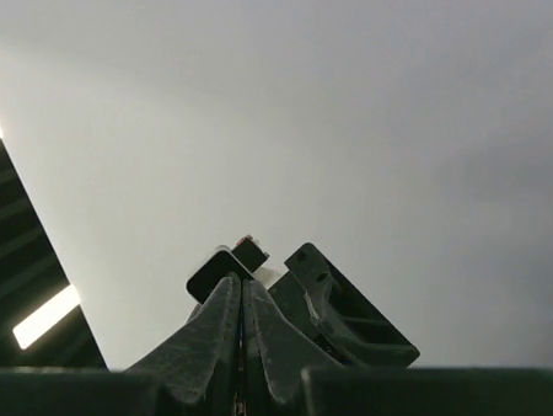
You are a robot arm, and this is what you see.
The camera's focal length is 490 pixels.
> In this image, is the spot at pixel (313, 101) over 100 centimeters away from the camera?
no
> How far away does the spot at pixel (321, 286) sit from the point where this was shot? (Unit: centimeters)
28.0 centimeters
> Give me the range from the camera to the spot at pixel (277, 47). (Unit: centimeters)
61.2 centimeters
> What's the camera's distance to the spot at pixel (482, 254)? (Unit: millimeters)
654 millimeters
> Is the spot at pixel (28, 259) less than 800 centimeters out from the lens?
yes
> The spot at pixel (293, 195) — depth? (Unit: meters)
0.672 meters
